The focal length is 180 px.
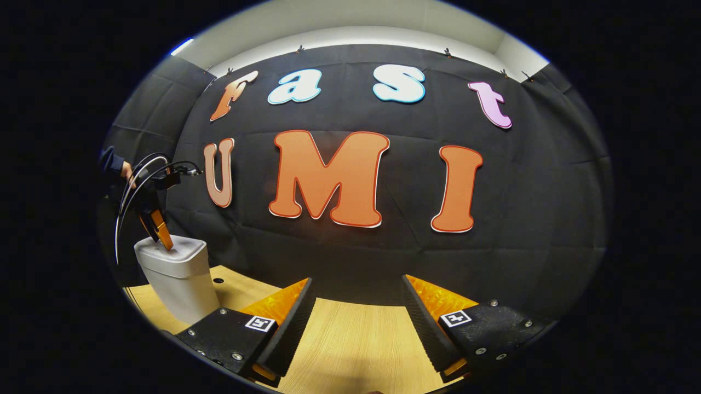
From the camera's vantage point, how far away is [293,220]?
526 mm

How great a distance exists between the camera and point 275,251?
563mm

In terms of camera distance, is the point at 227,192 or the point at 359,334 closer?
the point at 359,334

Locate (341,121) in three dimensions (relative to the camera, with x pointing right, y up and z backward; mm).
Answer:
(-31, 281, -486)

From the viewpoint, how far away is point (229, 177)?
21.36 inches

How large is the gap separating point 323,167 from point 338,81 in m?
0.378

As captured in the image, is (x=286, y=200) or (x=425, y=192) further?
(x=286, y=200)

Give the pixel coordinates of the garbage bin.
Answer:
(178,279)

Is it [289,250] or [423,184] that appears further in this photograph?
[289,250]

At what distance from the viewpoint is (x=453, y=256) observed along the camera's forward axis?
1.549 ft

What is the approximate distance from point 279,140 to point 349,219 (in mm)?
373

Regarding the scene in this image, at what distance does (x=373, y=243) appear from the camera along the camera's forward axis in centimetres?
50.2

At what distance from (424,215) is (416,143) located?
0.240 m

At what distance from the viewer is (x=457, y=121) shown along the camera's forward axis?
430 millimetres

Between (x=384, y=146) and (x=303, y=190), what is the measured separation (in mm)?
276

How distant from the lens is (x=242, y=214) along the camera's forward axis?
0.566 metres

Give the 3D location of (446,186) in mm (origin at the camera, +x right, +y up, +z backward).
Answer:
(275, 48, -451)

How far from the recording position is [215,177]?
0.585 m
